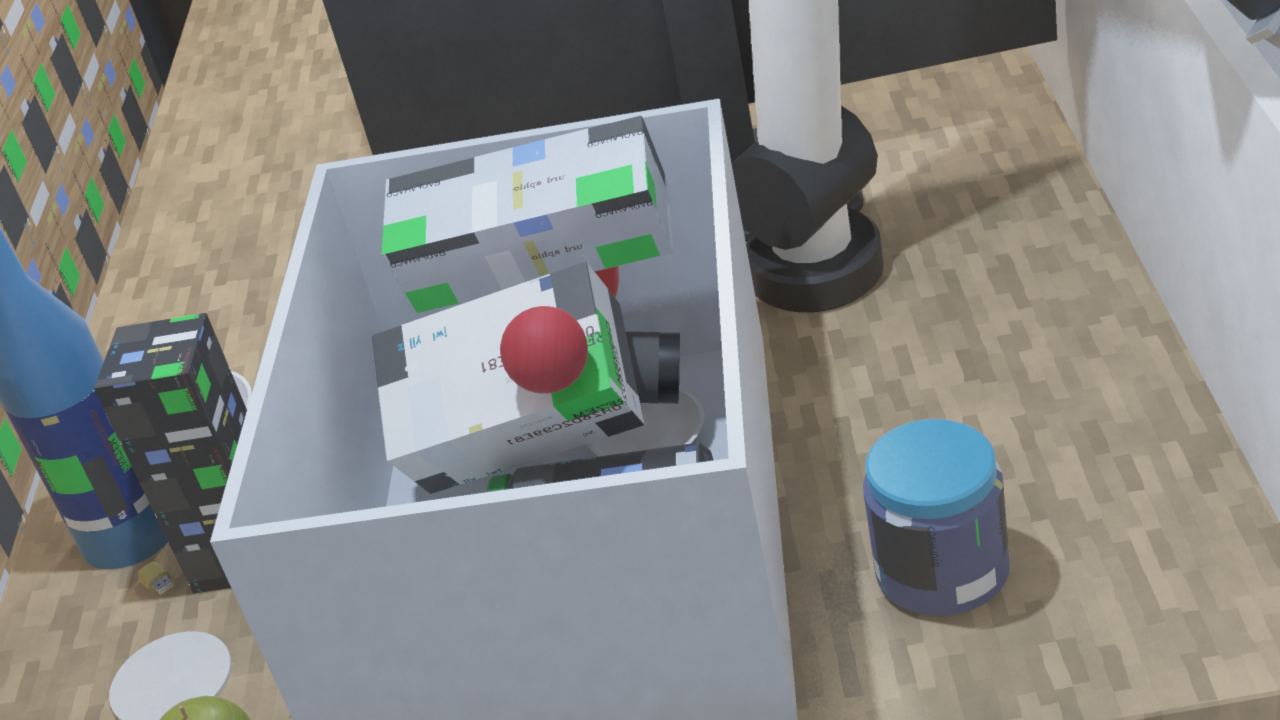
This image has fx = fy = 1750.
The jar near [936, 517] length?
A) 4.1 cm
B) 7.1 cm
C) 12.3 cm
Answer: C) 12.3 cm
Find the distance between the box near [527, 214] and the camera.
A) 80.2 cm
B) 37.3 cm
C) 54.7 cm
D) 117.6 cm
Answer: D) 117.6 cm
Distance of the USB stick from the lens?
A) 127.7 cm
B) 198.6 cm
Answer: A) 127.7 cm
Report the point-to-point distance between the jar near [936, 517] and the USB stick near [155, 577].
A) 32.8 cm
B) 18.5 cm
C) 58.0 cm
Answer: C) 58.0 cm
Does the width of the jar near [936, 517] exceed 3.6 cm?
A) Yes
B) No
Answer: A) Yes
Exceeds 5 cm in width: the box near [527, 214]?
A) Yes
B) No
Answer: A) Yes
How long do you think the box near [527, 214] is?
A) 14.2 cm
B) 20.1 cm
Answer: B) 20.1 cm
